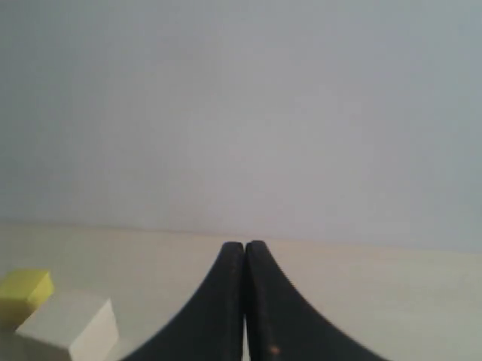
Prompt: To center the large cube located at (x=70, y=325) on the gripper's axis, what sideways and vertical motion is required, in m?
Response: left: 0.200, down: 0.260

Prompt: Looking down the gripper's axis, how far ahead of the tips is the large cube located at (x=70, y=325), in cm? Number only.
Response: 25.2

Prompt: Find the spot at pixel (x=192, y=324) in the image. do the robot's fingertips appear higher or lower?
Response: higher

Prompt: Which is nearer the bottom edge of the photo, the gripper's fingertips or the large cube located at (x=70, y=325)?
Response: the large cube located at (x=70, y=325)

